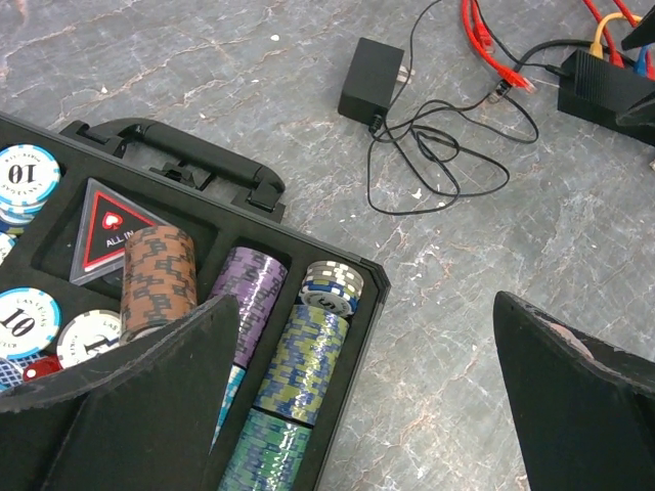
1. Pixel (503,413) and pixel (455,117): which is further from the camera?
Pixel (455,117)
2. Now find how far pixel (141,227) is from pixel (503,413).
~0.301 metres
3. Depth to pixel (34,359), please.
~0.264 metres
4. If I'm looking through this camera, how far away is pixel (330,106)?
~0.412 metres
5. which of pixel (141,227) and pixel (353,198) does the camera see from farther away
Pixel (353,198)
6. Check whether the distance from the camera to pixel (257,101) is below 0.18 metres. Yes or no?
No
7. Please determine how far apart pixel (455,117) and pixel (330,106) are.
~0.127 metres
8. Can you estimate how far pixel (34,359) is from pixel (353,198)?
~0.247 metres
